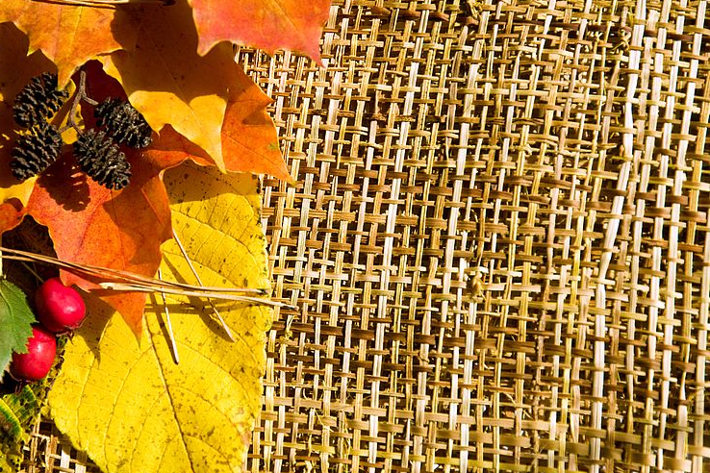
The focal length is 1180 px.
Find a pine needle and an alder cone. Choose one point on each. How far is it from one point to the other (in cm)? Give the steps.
Pine needle: at (142, 283), depth ~ 29.8 cm
Alder cone: at (102, 160), depth ~ 28.2 cm
Gap in the image plane ~ 3.0 cm
Depth gap = 29.8 - 28.2 = 1.6 cm
Total distance = sqrt(gap in the image plane**2 + depth gap**2) = sqrt(3.0**2 + 1.6**2) = 3.4 cm
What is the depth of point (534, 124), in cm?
31.0
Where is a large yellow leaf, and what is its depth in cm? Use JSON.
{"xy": [190, 394], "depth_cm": 30.5}
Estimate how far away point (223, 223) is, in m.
0.31
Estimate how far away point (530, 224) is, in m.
0.31
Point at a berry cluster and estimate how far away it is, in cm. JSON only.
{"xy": [40, 340], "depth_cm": 29.8}
